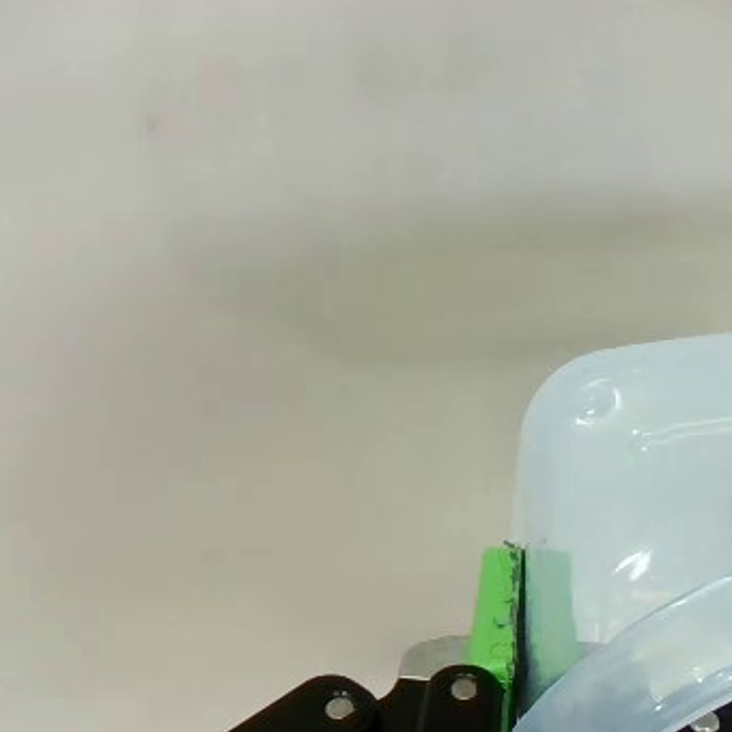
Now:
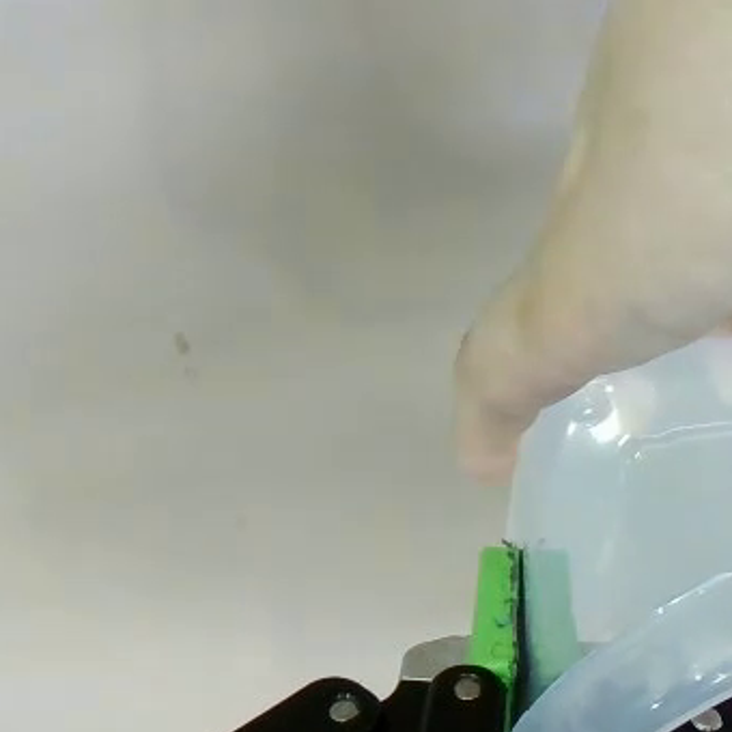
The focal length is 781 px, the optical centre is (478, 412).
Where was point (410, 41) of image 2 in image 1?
out of view
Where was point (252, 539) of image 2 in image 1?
[159, 145]
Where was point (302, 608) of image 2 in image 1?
[212, 242]
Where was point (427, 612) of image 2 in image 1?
[364, 251]
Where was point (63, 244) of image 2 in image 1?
out of view
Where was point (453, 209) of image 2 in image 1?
out of view
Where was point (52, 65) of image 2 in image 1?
out of view
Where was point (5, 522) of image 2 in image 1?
out of view
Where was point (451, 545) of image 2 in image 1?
[393, 155]
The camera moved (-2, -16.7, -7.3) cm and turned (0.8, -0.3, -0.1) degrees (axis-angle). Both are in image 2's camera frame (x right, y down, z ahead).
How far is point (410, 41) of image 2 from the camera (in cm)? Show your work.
In image 1: out of view, so can't triangulate
Depth by eye ~ 29.3 cm
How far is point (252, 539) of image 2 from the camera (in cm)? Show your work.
In image 1: (159, 145)
Lens distortion: too large to triangulate
Depth by eye ~ 36.3 cm
